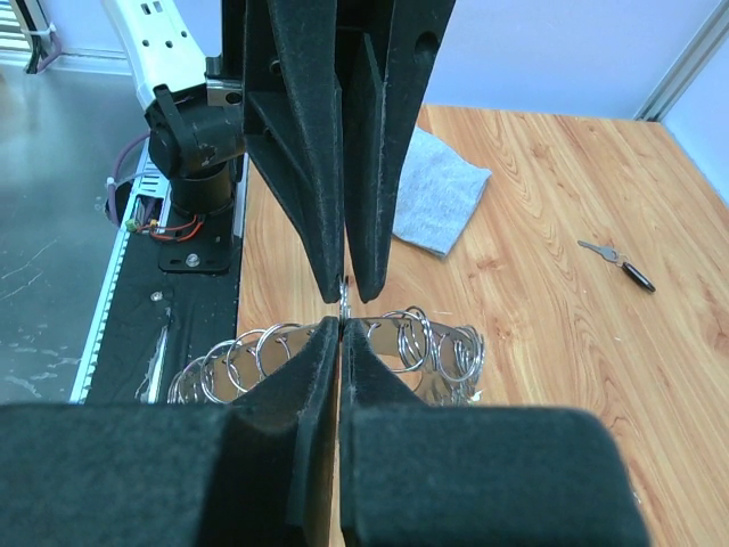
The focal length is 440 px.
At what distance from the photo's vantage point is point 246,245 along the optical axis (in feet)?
1.604

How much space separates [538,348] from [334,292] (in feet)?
1.251

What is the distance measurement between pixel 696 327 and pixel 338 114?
22.27 inches

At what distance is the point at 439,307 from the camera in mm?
478

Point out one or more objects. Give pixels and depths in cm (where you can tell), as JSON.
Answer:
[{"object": "grey cloth", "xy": [439, 198], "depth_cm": 54.8}, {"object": "keyring", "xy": [434, 343]}]

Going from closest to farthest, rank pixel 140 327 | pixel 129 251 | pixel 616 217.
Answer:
1. pixel 140 327
2. pixel 129 251
3. pixel 616 217

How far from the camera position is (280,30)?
11.8 centimetres

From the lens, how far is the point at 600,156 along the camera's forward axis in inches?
27.44

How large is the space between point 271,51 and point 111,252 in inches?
15.36

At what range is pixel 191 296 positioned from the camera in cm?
44.0

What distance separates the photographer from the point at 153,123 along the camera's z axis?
403mm

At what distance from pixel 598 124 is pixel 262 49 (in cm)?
77.1

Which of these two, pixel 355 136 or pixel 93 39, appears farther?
pixel 93 39

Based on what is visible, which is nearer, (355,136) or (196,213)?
(355,136)

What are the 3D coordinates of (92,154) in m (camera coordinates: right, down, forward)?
(-0.328, -0.142, 0.537)

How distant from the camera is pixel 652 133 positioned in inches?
30.05

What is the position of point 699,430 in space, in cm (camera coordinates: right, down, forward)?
(33.7, 15.9, 43.6)

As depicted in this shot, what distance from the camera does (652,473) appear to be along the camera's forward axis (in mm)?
403
